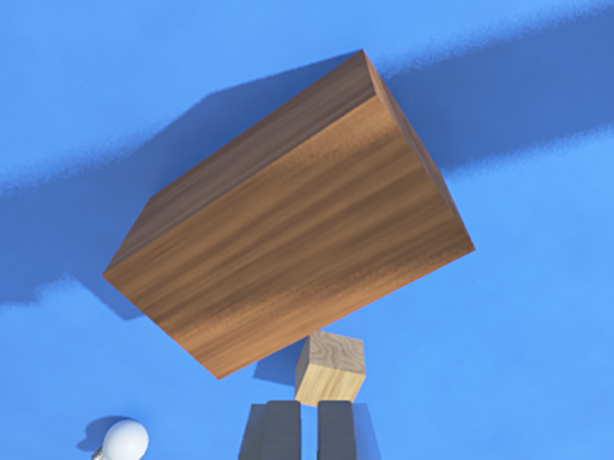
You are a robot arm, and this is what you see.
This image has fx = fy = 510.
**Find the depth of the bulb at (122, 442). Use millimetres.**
291 mm.

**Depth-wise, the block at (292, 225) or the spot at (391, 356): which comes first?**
The block at (292, 225).

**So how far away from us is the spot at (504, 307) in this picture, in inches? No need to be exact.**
10 in.

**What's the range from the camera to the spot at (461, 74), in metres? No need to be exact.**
0.20 m.

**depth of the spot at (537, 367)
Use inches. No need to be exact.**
11 in.

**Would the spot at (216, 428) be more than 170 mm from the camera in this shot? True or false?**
True.

